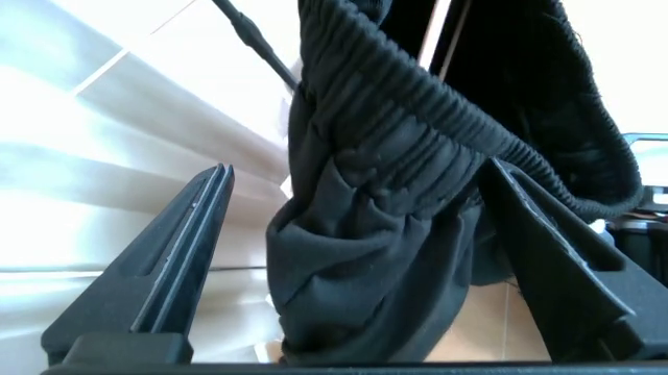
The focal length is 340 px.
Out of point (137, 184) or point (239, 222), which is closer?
point (137, 184)

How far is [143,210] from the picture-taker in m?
0.739

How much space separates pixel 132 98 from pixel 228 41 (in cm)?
31.7

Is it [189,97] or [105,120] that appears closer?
[105,120]

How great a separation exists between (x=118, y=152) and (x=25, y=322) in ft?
1.071

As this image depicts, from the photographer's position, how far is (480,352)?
1.068 metres

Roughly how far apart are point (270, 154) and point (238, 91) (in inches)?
10.24

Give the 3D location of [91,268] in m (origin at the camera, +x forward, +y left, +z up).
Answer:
(0.632, 0.454, -0.159)

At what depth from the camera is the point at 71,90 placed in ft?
1.906

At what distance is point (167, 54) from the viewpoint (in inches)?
29.17

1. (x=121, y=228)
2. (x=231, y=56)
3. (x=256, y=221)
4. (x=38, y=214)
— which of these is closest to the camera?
(x=38, y=214)

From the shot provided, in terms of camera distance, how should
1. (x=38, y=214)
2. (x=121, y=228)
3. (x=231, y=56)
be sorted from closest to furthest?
(x=38, y=214) < (x=121, y=228) < (x=231, y=56)

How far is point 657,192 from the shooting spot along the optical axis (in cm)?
79.9

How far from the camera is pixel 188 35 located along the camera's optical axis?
30.68 inches

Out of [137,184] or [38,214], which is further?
[137,184]

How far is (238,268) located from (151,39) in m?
0.667

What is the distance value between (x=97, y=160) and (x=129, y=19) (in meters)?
0.282

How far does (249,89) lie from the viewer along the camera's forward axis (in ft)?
3.284

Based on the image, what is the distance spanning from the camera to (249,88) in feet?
3.281

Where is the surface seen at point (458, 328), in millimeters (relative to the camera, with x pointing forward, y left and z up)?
(1102, -418, -474)

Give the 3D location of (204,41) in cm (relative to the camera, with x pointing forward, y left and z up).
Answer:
(82.0, 31.0, 35.0)

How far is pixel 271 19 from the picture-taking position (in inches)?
40.83

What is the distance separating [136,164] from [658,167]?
118.1 cm
